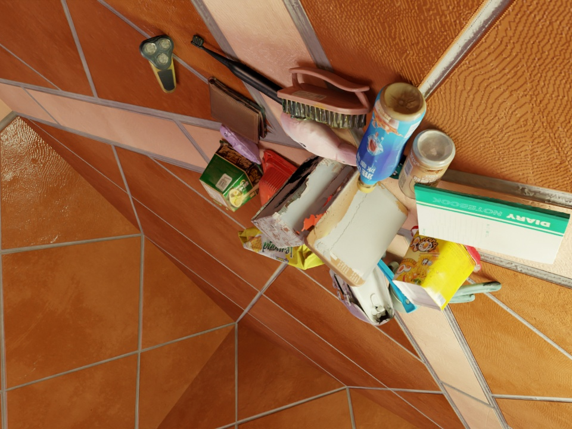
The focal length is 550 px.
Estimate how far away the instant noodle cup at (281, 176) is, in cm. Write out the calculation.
Edges: (261, 159), (321, 159)
Actual size across the view ≈ 12.7 cm
Size in pixels = 321 - 261 = 60 px
Depth = focal length · actual size / size in pixels = 550 · 12.7 / 60 = 116.4 cm
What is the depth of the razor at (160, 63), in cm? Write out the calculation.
Edges: (143, 40), (174, 90)
Actual size across the view ≈ 11.4 cm
Size in pixels = √((174 - 143)² + (90 - 40)²) = 59 px
Depth = focal length · actual size / size in pixels = 550 · 11.4 / 59 = 106.3 cm
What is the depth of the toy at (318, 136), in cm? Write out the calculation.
Edges: (281, 125), (357, 149)
Actual size across the view ≈ 12.9 cm
Size in pixels = √((357 - 281)² + (149 - 125)²) = 80 px
Depth = focal length · actual size / size in pixels = 550 · 12.9 / 80 = 88.7 cm
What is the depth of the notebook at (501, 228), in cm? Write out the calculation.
Edges: (416, 208), (562, 239)
Actual size across the view ≈ 21.9 cm
Size in pixels = √((562 - 416)² + (239 - 208)²) = 149 px
Depth = focal length · actual size / size in pixels = 550 · 21.9 / 149 = 80.8 cm
